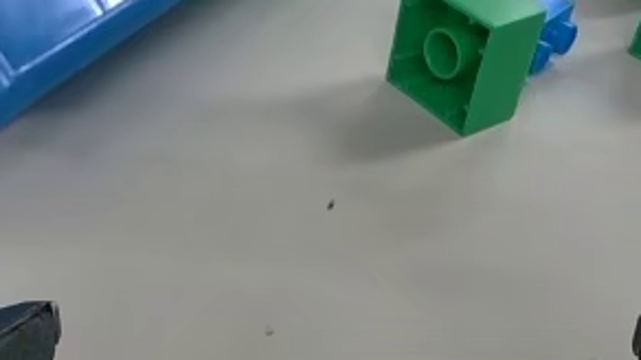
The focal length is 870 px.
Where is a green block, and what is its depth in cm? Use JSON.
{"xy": [468, 29], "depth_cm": 21.1}
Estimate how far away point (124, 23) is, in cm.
19.4
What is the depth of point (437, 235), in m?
0.194
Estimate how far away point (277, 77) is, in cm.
23.4
